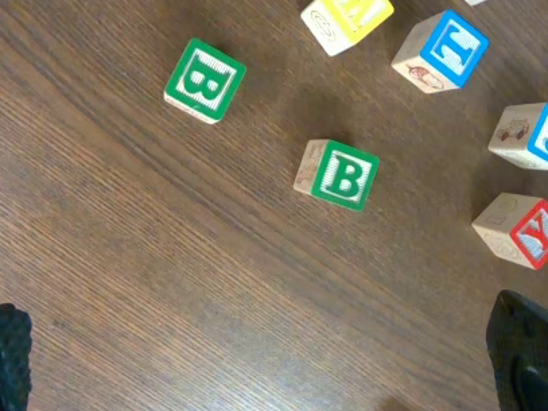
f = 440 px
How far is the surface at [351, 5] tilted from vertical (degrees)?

about 87 deg

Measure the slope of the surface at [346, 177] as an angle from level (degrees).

about 0 deg

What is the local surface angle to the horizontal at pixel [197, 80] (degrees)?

about 2 deg

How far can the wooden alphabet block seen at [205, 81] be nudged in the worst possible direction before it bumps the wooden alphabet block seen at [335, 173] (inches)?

about 1.9 inches

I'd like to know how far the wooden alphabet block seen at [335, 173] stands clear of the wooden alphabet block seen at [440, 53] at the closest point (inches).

about 2.1 inches

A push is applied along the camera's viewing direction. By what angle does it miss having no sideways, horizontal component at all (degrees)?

about 16 deg

